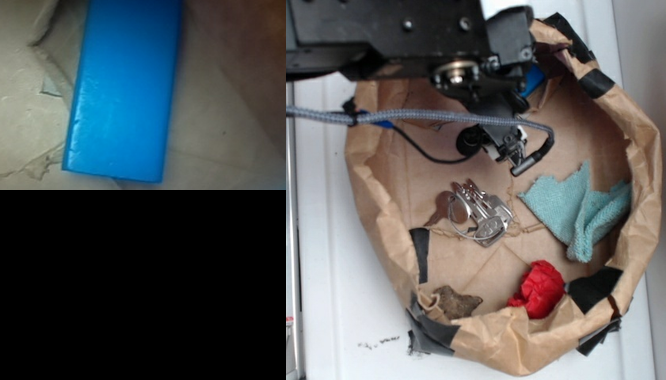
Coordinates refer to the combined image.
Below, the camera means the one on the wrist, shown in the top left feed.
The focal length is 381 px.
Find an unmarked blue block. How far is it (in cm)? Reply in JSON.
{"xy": [124, 80], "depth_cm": 11.6}
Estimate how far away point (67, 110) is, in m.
0.130
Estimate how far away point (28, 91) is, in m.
0.130
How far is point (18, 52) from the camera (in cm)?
13.2
